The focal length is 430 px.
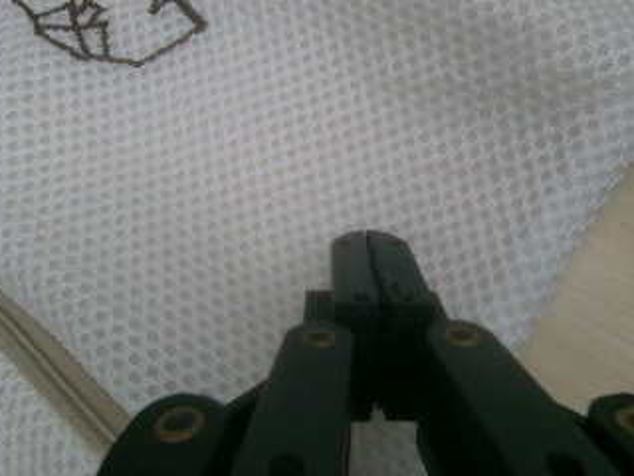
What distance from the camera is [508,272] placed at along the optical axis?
4.08 inches

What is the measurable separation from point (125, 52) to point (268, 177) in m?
0.071

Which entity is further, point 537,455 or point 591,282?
point 591,282

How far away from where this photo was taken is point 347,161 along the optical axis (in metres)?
0.118

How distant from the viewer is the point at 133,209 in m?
0.121

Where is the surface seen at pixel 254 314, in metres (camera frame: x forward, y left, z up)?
(0.111, 0.016, -0.020)

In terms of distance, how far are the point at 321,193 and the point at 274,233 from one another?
17 mm

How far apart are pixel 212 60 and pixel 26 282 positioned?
0.265 ft

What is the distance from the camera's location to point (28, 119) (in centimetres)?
13.4

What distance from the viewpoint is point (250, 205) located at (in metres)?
0.118

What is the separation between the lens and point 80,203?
122 mm

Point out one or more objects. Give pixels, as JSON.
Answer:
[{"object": "mesh", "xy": [304, 129]}]

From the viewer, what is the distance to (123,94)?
0.130 metres

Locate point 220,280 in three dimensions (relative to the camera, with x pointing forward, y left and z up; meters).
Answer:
(0.113, 0.025, -0.011)

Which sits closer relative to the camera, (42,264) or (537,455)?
(537,455)

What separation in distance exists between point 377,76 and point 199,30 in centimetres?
5.9

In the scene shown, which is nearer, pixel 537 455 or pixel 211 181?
pixel 537 455

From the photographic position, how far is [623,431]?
0.175 feet
